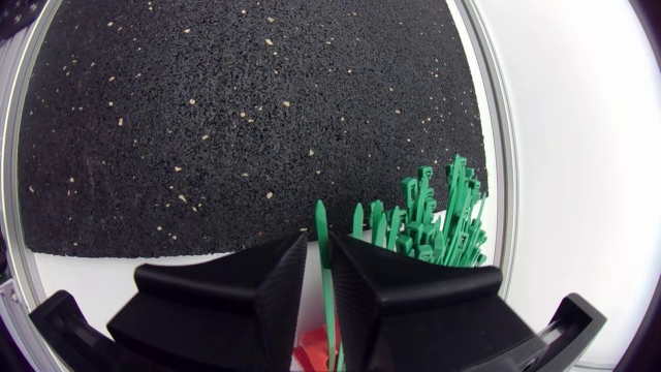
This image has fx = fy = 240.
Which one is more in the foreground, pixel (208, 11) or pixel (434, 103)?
Pixel (208, 11)

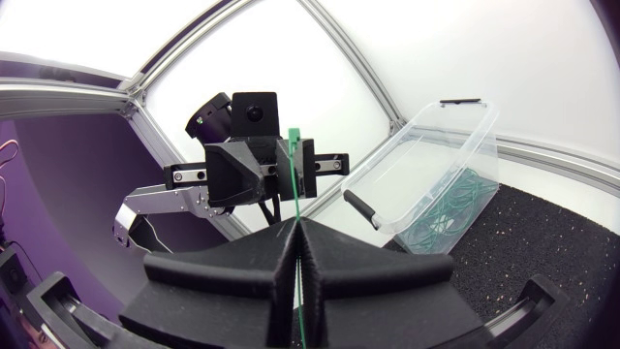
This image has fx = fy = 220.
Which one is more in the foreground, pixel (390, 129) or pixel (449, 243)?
Pixel (449, 243)

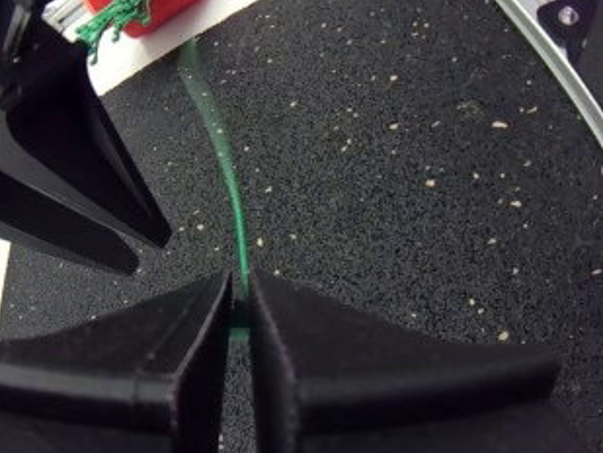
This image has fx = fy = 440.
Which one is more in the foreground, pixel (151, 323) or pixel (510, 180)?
Pixel (151, 323)

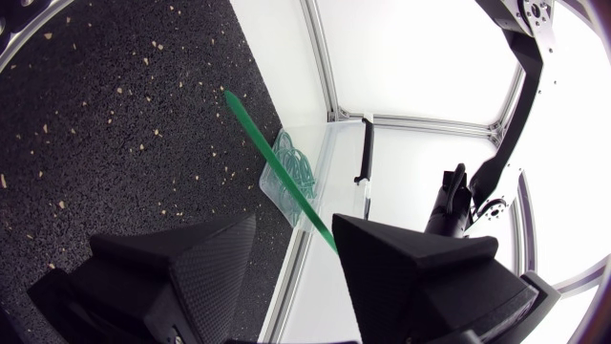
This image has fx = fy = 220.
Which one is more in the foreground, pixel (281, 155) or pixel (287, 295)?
Pixel (281, 155)

